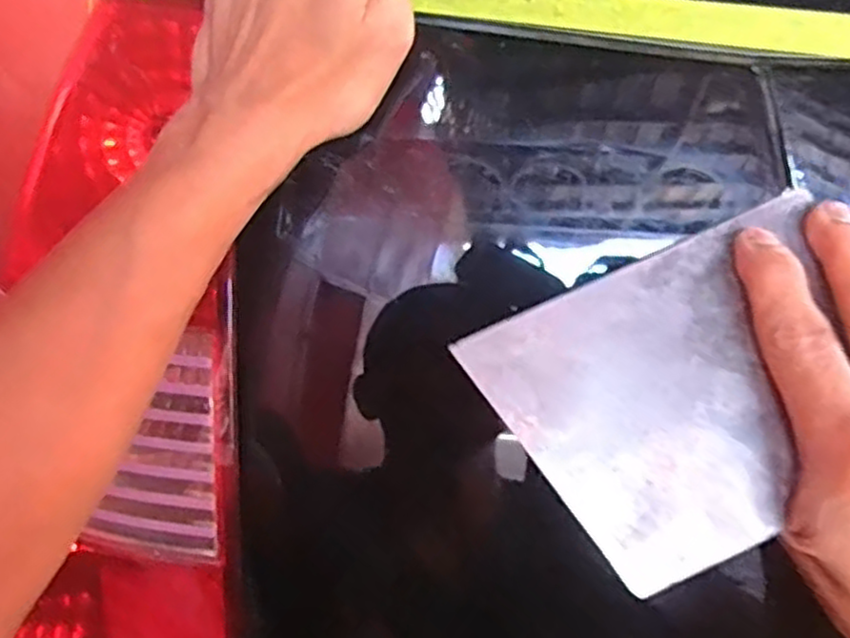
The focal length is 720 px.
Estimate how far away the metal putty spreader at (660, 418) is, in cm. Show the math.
Opposite edges: (457, 362), (813, 202)
Actual size ≈ 13.8 cm
Size in the image = √((813 − 457)² + (362 − 202)²) = 390 px
Depth = focal length × actual size / size in the image = 720 × 13.8 / 390 = 25.5 cm
